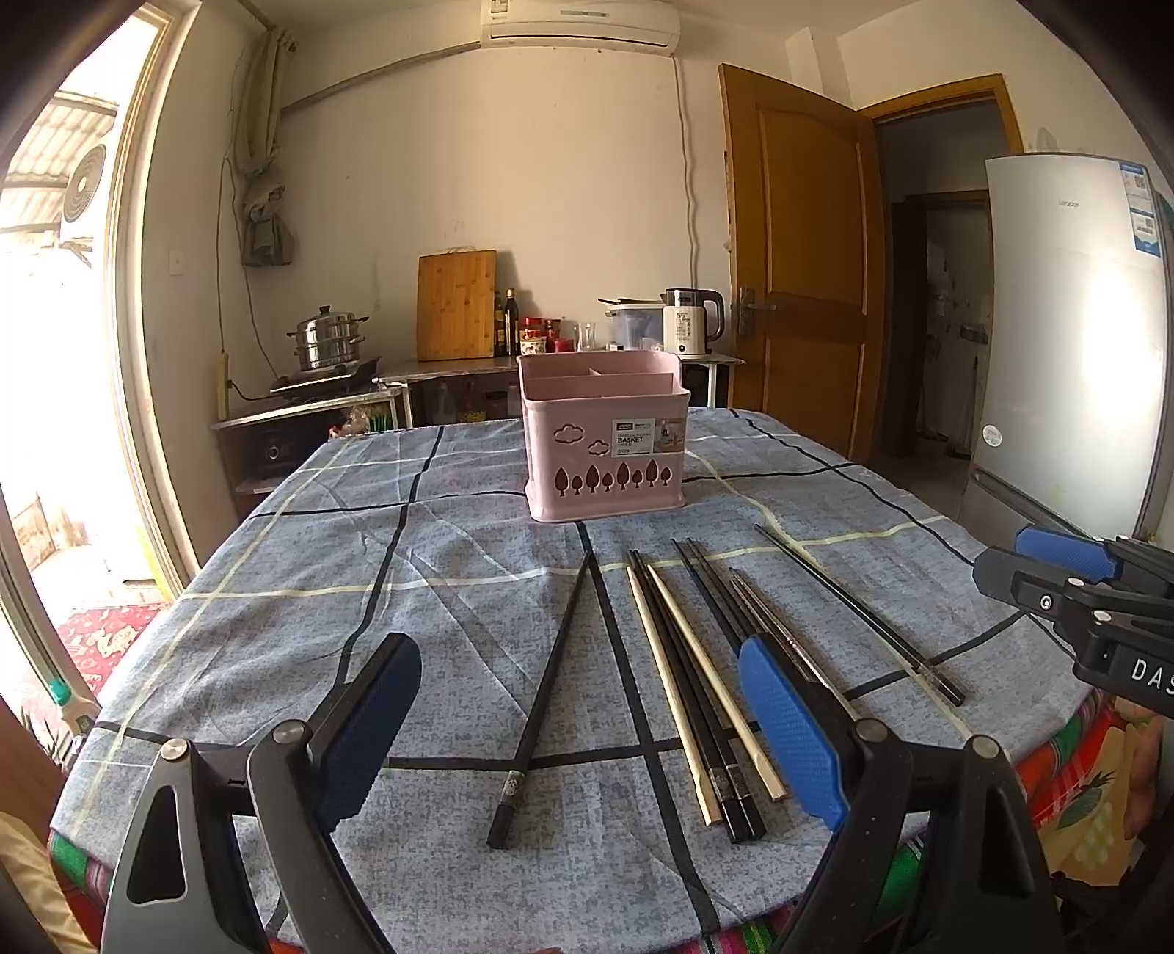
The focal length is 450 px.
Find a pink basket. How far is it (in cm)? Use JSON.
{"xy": [601, 415], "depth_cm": 37.4}
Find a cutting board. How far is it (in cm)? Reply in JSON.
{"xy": [454, 293], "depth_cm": 153.6}
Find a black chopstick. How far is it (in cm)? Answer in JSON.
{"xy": [515, 780], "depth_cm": 17.0}
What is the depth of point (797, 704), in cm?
7.9
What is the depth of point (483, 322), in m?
1.579
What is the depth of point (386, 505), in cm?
43.4
